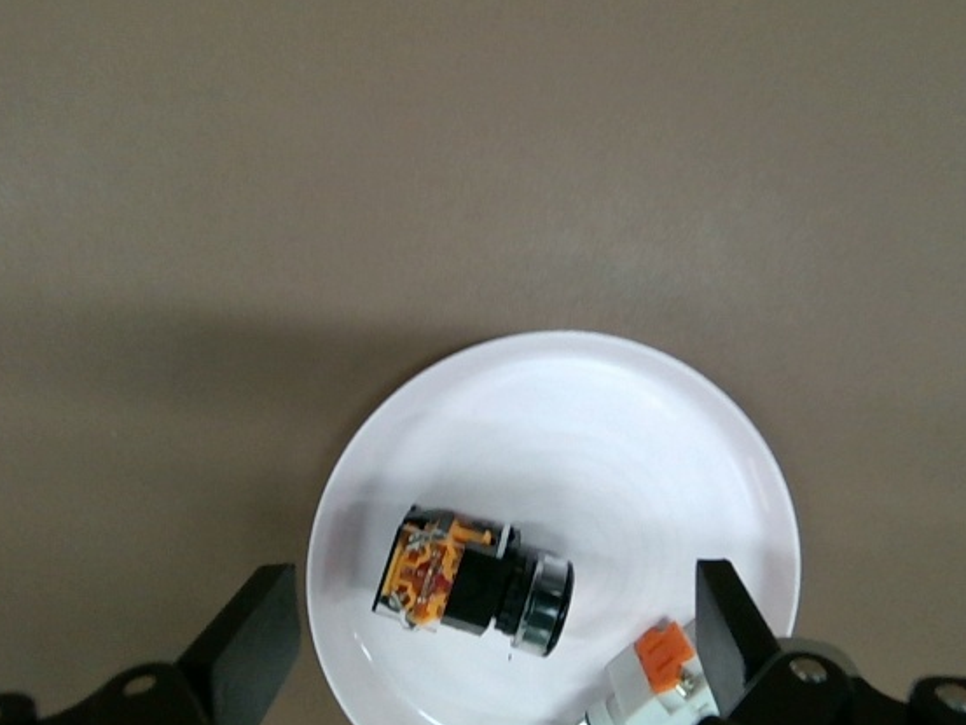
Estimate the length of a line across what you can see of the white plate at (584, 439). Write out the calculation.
Actual size ≈ 18.2 cm
Edge pixels: (313, 636), (755, 431)
Size in the image = √((755 - 313)² + (636 - 431)²) = 487 px
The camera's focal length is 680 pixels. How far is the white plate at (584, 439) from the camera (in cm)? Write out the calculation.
Distance = focal length · actual size / size in the image = 680 · 18.2 / 487 = 25.4 cm
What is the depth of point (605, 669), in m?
0.269
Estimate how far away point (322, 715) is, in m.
0.264
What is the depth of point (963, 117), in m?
0.274
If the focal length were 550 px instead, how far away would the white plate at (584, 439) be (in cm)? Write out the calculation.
Distance = focal length · actual size / size in the image = 550 · 18.2 / 487 = 20.6 cm
